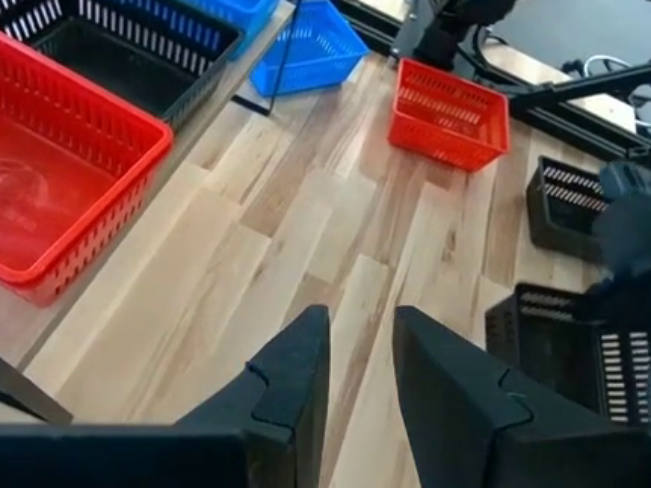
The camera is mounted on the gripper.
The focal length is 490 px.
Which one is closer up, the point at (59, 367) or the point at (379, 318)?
The point at (59, 367)
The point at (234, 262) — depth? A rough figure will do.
About 48 cm
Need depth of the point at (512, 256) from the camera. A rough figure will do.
About 58 cm
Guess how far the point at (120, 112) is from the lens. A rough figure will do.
About 27 cm
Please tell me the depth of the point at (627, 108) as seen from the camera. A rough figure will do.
About 82 cm
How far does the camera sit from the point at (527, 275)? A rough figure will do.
About 57 cm
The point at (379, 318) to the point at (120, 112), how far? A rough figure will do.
About 31 cm
